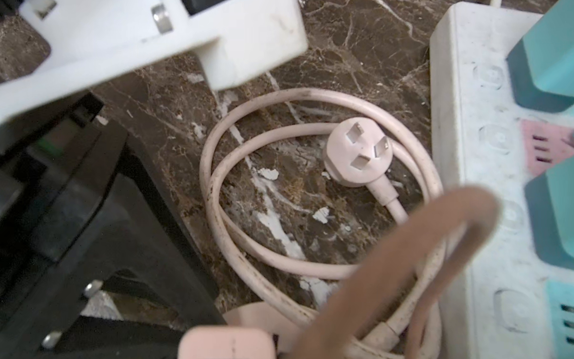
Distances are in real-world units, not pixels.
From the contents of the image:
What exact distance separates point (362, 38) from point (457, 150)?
0.372 feet

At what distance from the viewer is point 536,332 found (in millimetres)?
156

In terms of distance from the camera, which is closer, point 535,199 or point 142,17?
point 142,17

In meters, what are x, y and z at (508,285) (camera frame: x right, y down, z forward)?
(0.095, 0.044, 0.163)

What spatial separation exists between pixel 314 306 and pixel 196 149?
0.363 feet

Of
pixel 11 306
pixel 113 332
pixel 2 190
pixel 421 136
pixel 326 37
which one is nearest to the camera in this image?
pixel 2 190

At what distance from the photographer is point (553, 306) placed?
0.162 metres

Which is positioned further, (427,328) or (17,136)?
(427,328)

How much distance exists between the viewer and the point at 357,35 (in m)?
0.261

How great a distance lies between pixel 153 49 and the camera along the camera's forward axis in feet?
0.252

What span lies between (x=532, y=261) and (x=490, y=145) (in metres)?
0.057

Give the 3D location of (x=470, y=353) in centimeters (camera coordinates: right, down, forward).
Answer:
(7.4, 6.8, 14.9)

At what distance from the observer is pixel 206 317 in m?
0.115

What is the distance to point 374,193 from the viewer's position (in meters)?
0.196

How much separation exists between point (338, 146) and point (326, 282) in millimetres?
71

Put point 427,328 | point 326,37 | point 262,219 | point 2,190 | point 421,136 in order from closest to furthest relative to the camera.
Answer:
1. point 2,190
2. point 427,328
3. point 262,219
4. point 421,136
5. point 326,37

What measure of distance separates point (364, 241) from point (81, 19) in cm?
16.6

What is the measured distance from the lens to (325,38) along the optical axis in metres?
0.255

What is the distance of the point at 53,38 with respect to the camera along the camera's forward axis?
3.18 inches

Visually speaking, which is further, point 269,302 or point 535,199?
point 535,199

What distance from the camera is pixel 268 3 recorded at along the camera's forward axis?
0.088 meters

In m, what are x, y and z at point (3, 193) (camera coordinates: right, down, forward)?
(-0.054, 0.002, 0.052)

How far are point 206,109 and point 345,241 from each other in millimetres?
118
